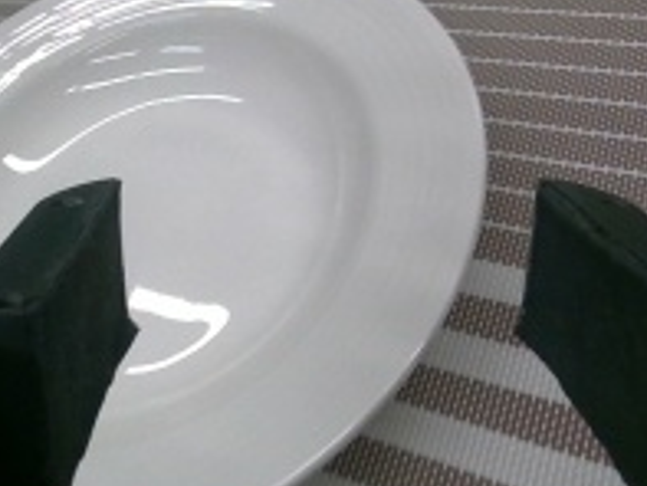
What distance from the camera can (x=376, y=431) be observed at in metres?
0.186

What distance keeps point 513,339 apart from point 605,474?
0.037 m

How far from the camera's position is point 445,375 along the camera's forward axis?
19.0 centimetres

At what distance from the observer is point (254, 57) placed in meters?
0.240

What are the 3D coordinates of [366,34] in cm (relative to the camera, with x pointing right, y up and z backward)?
(1.3, 6.4, -21.5)

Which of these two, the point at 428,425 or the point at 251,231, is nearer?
the point at 428,425

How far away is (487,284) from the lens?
200mm

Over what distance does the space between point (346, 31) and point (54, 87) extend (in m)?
0.113

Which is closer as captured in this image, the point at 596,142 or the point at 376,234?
the point at 376,234

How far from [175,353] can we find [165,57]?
0.112 metres

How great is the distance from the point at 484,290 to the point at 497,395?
0.029 metres

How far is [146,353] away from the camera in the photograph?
0.678ft

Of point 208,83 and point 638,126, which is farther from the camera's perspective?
point 208,83

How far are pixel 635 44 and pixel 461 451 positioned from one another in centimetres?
14.2

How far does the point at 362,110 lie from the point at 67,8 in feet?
0.430

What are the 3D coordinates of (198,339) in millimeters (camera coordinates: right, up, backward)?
(-36, -27, -204)

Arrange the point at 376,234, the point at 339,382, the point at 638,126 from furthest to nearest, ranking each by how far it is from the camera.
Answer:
the point at 638,126
the point at 376,234
the point at 339,382

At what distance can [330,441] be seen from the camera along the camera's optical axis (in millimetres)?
150

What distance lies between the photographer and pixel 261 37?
0.237m

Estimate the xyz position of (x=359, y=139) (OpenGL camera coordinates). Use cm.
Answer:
(1.0, 3.0, -20.5)

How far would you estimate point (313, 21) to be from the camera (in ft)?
0.742

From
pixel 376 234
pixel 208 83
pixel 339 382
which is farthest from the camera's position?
pixel 208 83

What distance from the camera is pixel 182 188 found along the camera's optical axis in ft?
0.767
